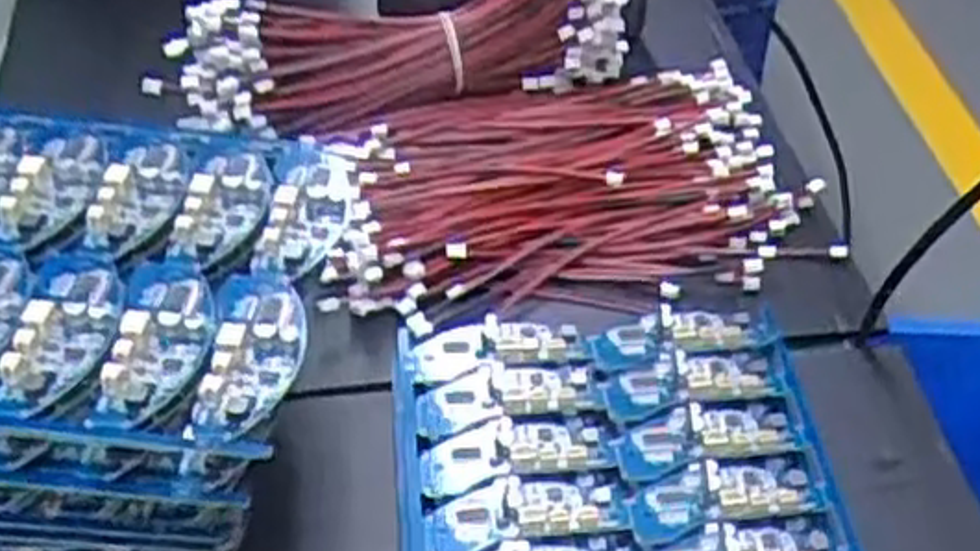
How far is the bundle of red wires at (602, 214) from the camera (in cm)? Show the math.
Opposite edges: (335, 246), (824, 185)
True size ≈ 21.4 cm
Size in the image = √((824 − 335)² + (246 − 185)²) = 493 px
Focal length ≈ 1230 px
Distance = focal length × true size ÷ size in the image = 1230 × 21.4 ÷ 493 = 53.4 cm
